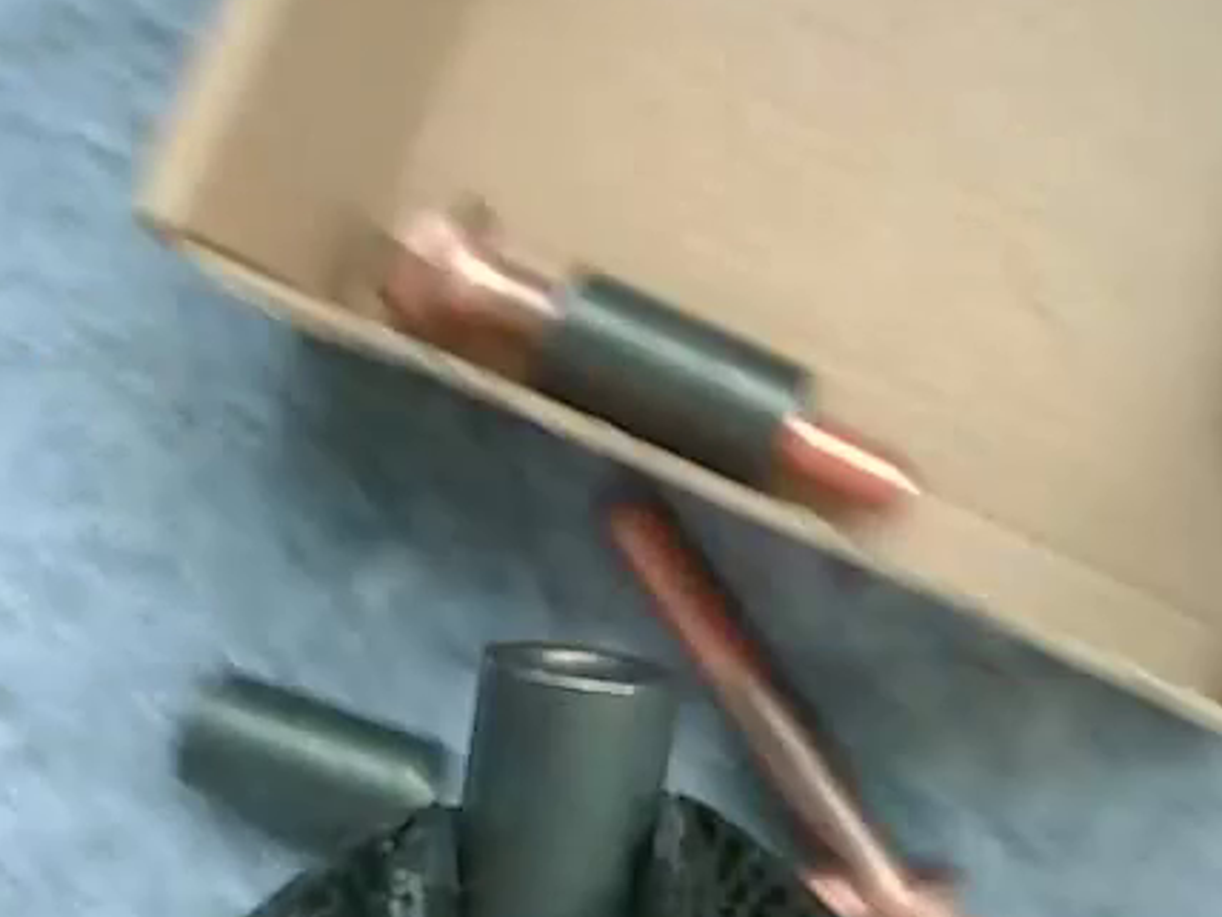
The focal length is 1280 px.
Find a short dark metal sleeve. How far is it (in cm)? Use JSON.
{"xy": [572, 721], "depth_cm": 10.9}
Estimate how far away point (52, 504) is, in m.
0.189
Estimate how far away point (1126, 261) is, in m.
0.170
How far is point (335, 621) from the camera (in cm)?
18.6
